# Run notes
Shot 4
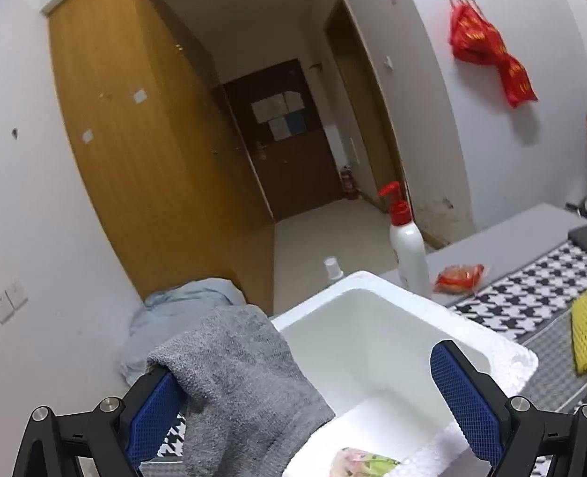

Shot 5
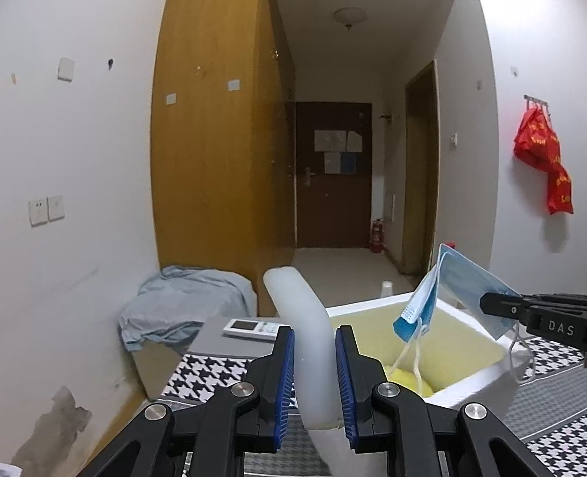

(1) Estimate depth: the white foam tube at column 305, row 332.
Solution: 12.9 cm
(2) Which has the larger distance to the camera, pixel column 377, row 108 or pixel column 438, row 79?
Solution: pixel column 377, row 108
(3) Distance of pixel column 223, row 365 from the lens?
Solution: 45.3 cm
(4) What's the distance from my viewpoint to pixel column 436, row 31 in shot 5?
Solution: 165.2 cm
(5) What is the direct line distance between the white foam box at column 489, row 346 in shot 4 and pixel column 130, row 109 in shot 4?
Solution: 153.1 cm
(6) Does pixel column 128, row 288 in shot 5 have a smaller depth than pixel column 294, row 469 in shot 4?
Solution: nope
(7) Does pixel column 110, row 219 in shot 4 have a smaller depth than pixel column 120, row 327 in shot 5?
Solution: nope
